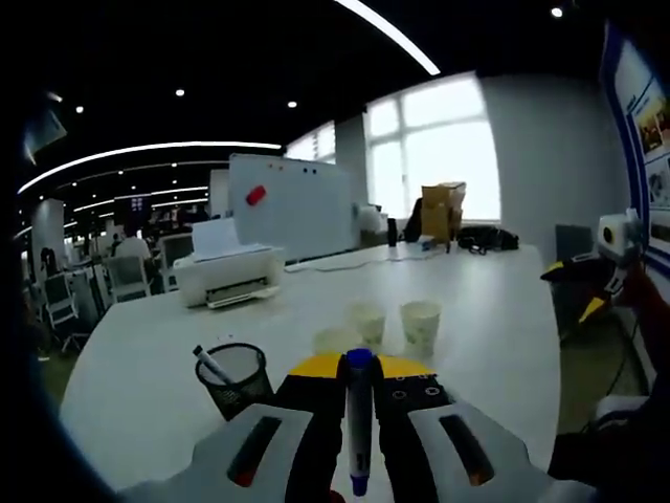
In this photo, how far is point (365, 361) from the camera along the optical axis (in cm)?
10.2

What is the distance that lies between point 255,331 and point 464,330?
0.47 metres

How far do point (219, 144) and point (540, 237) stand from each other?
496.5 cm

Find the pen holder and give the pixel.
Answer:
(236,379)

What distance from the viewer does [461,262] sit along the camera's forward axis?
3.347ft

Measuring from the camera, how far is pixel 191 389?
0.773ft

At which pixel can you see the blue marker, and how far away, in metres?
(357, 424), 0.095 metres

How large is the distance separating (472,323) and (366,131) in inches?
123.66

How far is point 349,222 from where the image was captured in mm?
1572

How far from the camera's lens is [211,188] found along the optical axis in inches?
176.75

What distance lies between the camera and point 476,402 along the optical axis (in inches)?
8.35

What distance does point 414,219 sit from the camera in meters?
1.78

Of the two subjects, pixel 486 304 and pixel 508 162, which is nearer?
pixel 486 304

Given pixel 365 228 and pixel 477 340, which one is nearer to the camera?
pixel 477 340

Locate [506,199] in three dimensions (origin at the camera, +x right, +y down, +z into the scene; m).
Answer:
(1.526, -0.527, 1.786)

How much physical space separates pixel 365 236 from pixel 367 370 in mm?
2459

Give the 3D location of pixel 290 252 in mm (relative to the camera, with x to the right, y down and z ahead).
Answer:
(-364, -1, 1234)

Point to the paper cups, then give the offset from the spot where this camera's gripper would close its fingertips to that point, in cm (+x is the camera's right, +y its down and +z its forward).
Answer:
(421, 328), offset (11.2, 7.3, 20.8)

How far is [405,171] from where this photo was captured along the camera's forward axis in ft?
8.61

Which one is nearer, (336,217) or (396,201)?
(336,217)
